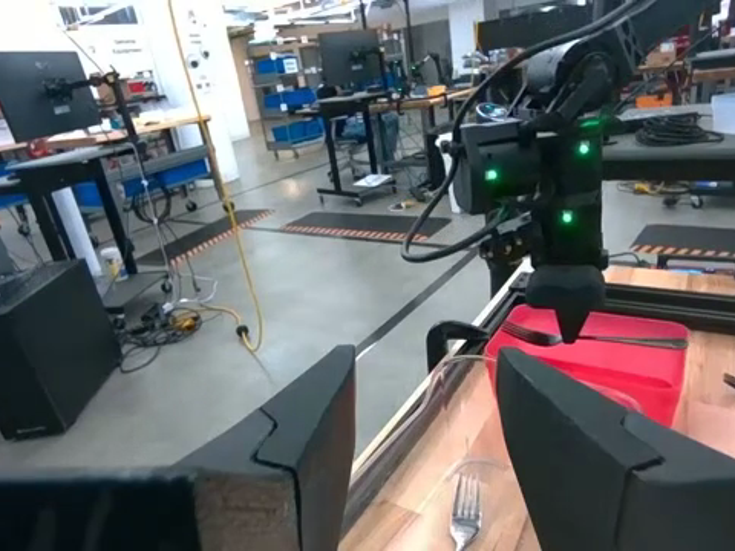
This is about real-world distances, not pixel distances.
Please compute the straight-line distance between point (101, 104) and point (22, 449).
Measured in 3D, the distance from point (101, 104) to point (22, 449) is 79.5 inches.
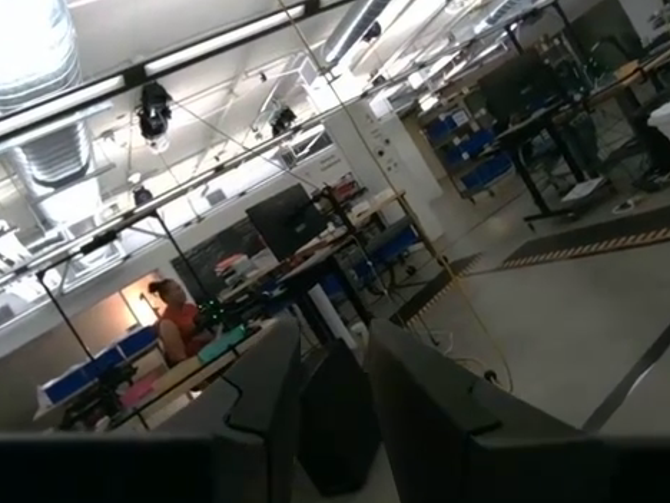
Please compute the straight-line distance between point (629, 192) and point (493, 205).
Measured in 3D, the distance from point (629, 192) to point (493, 205) is 74.5 inches.
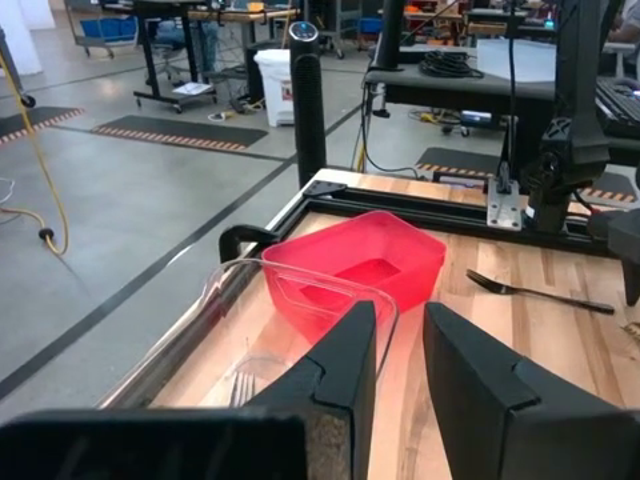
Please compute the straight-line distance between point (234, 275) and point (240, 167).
Measured in 3D, the distance from point (234, 275) to point (240, 167) is 101.3 inches.
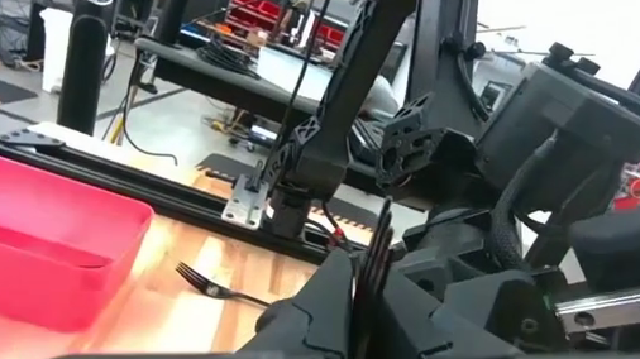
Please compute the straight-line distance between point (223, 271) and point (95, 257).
Measured in 3D, the distance from point (223, 271) to point (95, 257) is 5.1 inches.
